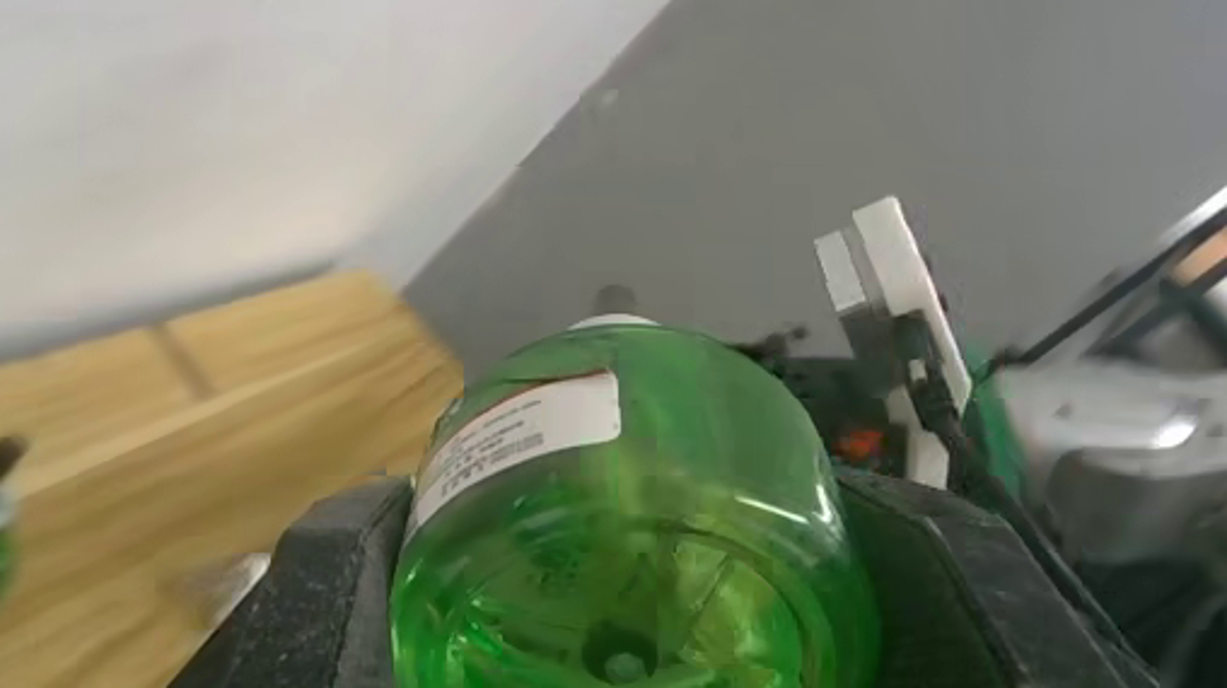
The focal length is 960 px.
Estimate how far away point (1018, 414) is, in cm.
30.0
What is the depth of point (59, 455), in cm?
35.4
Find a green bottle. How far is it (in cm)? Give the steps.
Location: (634, 624)
Endpoints: (394, 650), (839, 502)
Size in pixels = sqrt((839 - 394)^2 + (650 - 502)^2) = 469 px
Actual size: about 4.1 cm
Distance from the camera = focal length * actual size / size in pixels = 960 * 4.1 / 469 = 8.4 cm
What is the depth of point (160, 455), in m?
0.395
